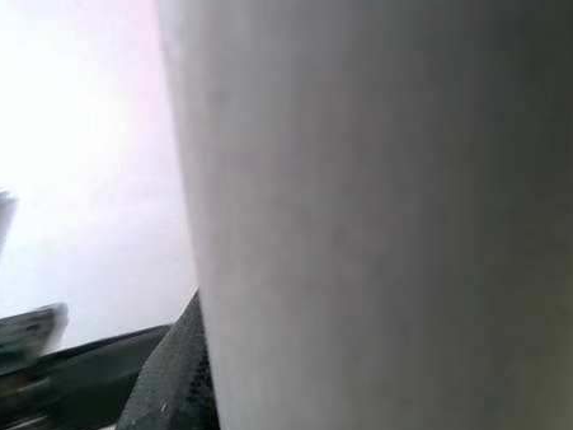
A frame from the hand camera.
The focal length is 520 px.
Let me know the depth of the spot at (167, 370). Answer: 7.0 centimetres from the camera.
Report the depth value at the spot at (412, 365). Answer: Maybe 4.7 centimetres.
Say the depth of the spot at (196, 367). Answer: 6.8 centimetres from the camera.
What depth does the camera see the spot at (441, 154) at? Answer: The camera is 4.1 centimetres from the spot at (441, 154).
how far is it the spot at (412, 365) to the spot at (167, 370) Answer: Best guess: 3.6 centimetres.
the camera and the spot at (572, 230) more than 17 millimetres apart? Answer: yes
